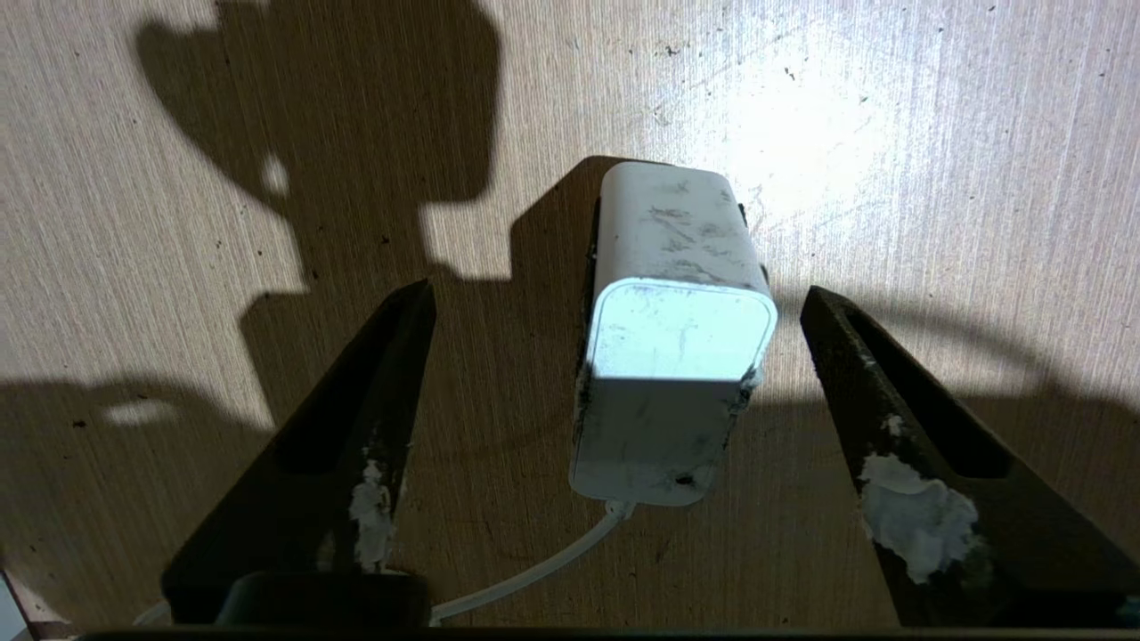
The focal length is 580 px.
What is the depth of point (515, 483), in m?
0.172
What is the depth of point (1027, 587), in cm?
7.3
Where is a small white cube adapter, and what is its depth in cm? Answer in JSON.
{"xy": [682, 321], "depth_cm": 9.7}
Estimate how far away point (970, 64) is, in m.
0.127
